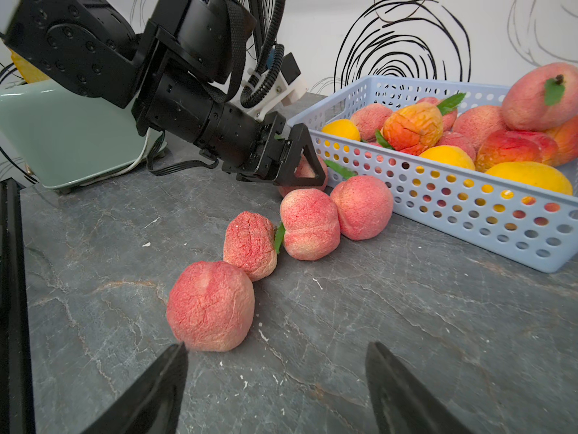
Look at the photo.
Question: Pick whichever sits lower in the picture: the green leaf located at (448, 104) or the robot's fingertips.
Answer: The robot's fingertips are lower in the picture.

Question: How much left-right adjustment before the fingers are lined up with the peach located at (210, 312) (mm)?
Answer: Maybe 51 millimetres left.

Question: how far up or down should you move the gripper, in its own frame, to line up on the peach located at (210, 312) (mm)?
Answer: Go 55 millimetres down.

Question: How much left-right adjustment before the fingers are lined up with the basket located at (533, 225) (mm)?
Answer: Maybe 227 millimetres right.

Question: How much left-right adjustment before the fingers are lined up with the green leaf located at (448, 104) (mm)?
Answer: Maybe 256 millimetres right.

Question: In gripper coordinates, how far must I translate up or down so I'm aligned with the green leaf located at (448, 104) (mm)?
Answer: The gripper should go 64 millimetres up.

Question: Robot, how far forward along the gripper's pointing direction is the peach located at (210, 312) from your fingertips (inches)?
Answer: 2.8 inches or so.

